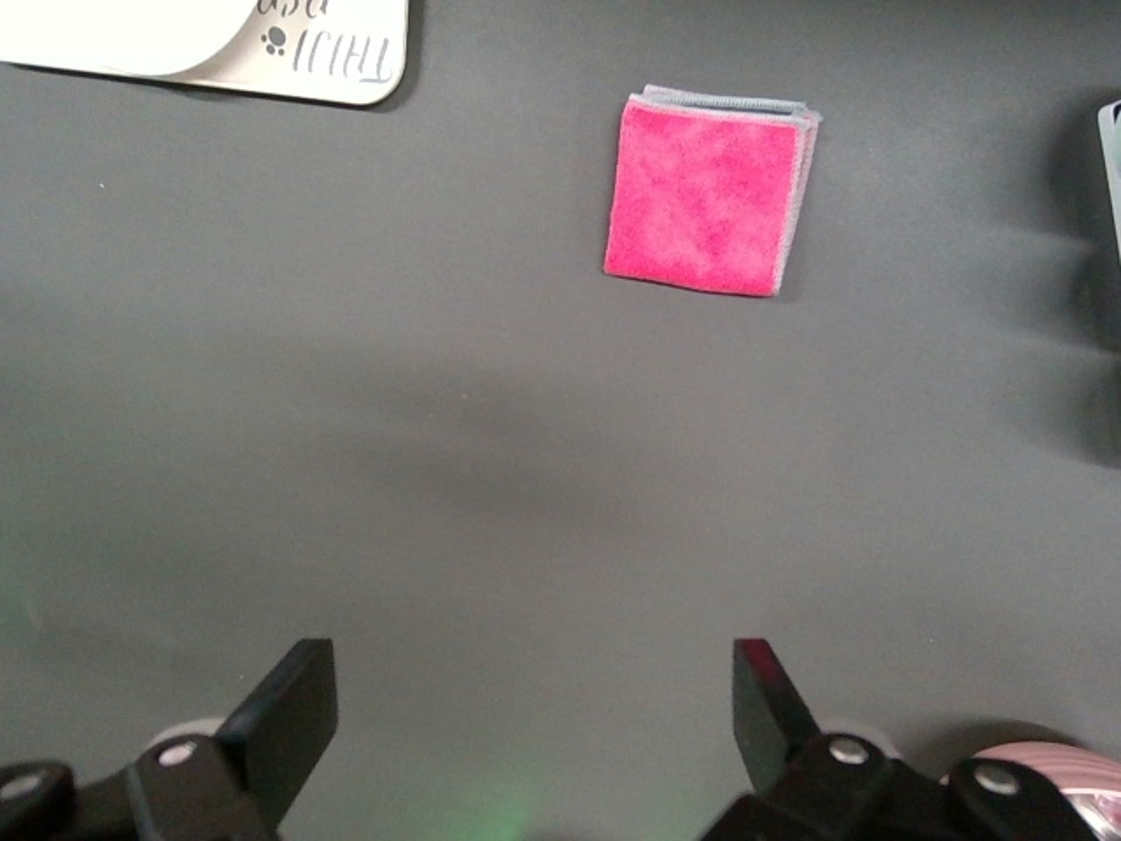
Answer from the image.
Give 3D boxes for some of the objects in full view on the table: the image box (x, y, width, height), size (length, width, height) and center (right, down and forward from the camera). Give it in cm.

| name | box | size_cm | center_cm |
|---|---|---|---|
| pink folded cloth | [604, 86, 216, 210] | [12.4, 12.1, 1.9] | [9.7, -15.2, 45.2] |

